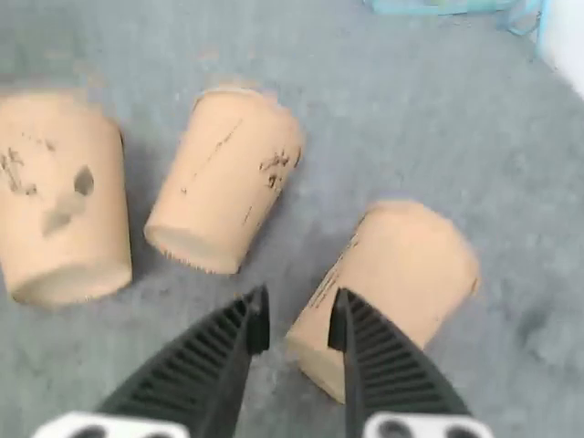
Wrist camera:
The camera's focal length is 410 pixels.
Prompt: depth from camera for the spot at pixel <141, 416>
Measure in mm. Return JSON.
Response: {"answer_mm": 77}

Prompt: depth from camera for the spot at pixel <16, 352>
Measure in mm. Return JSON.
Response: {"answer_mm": 199}

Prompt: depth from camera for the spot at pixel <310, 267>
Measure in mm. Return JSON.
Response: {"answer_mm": 246}

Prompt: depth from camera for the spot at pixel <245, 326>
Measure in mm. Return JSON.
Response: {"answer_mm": 109}

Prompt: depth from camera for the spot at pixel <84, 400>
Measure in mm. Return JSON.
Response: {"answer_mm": 193}

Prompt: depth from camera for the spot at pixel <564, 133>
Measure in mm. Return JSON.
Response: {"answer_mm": 349}

